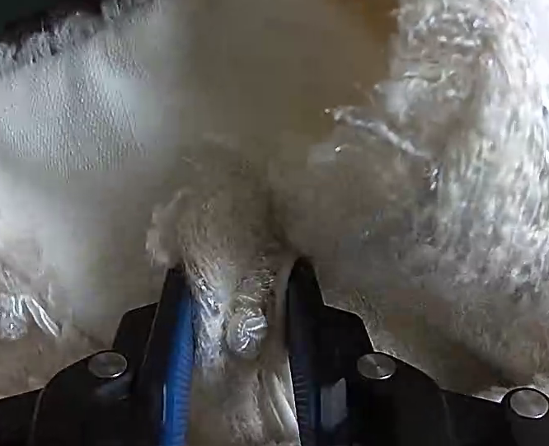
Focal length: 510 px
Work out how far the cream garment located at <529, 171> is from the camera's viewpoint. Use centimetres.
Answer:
Roughly 8.1 cm
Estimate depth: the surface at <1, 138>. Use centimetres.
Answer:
Roughly 12.1 cm
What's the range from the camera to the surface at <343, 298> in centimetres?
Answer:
Roughly 10.5 cm
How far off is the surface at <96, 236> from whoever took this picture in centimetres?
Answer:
Roughly 11.9 cm
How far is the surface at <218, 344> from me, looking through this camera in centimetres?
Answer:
Roughly 9.9 cm
